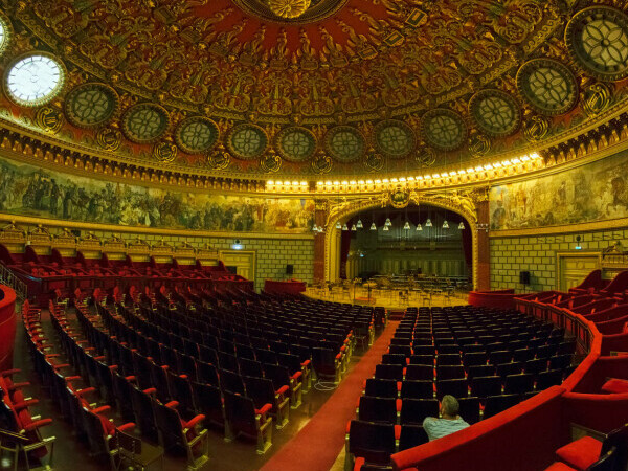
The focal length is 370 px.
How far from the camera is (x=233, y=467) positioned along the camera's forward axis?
14.4ft

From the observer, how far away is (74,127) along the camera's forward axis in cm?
2273

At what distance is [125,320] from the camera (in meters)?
11.7

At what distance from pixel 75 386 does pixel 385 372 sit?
5.42 m

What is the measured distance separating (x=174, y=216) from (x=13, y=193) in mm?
9245

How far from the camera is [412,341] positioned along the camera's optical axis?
8.44 metres

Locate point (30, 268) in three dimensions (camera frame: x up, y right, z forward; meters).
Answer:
(-1.47, -12.58, 16.97)

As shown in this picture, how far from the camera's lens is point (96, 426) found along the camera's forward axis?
3876mm

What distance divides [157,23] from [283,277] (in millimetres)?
17939

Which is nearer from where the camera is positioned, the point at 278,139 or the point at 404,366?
the point at 404,366

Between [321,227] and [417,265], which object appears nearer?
[321,227]

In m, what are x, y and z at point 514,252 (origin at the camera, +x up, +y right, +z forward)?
(-1.02, 11.79, 21.40)

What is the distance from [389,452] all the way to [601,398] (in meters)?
1.95

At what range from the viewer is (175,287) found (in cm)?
2078

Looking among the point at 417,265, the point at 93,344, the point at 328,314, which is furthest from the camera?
the point at 417,265

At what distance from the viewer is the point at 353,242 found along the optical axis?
3602 cm

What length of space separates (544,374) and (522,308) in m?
11.8

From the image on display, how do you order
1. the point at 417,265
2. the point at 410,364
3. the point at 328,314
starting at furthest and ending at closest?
the point at 417,265, the point at 328,314, the point at 410,364

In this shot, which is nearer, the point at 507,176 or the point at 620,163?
the point at 620,163

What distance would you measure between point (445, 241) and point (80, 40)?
30130 mm

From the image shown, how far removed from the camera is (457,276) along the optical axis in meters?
32.9

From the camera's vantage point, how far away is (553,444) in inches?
121

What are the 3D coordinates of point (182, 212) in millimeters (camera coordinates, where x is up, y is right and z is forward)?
(1636, -9519, 27407)
